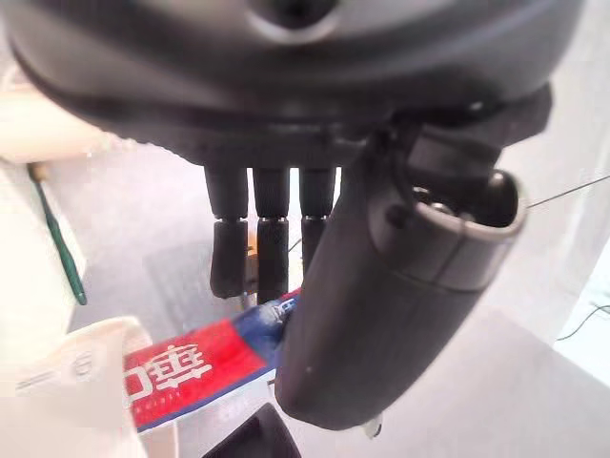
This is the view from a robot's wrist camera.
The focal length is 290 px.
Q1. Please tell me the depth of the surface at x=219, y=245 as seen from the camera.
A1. ~147 millimeters

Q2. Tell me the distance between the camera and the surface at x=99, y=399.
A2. ~109 millimeters

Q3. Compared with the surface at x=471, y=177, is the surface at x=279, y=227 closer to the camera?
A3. Nope

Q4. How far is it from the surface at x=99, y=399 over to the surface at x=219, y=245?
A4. ~77 millimeters

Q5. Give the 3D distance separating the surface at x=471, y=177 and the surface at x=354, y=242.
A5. ~25 millimeters

